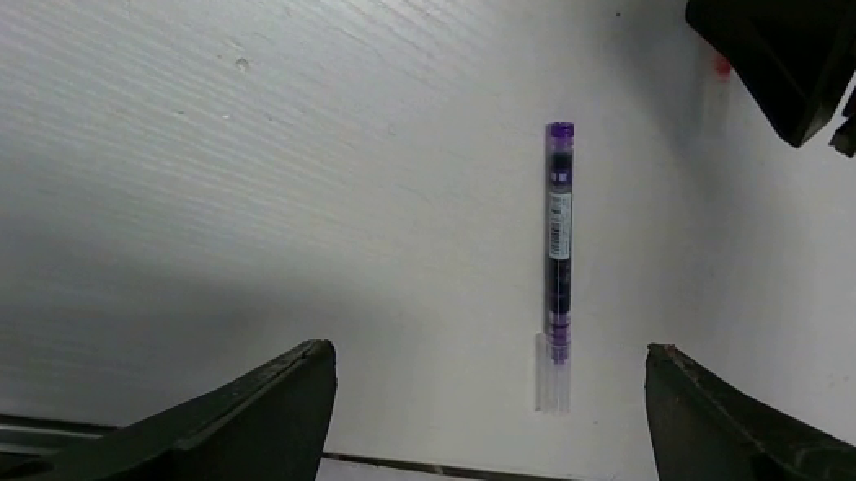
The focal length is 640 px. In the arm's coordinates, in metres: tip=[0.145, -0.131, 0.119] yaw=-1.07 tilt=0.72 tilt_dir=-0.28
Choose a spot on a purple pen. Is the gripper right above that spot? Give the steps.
Purple pen: at (560, 132)
Where the gripper would land: (339, 231)
Error right in the image ≈ 0.092 m
Error up in the image ≈ 0.029 m
Image right, in the arm's axes = (cos(yaw), sin(yaw)) = (cos(-1.07), sin(-1.07)) = (0.480, -0.877)
Image up, in the arm's axes = (-sin(yaw), cos(yaw)) = (0.877, 0.480)
Move = error right × image right + error up × image up = 0.092 × (0.480, -0.877) + 0.029 × (0.877, 0.480) = (0.070, -0.067) m
New position = tip + move = (0.145, -0.131) + (0.070, -0.067) = (0.215, -0.198) m
Distance to move = √(0.070² + (-0.067)²) = 0.097 m
Lined up (within 0.02 m)? 0.097 ≥ 0.02, so no
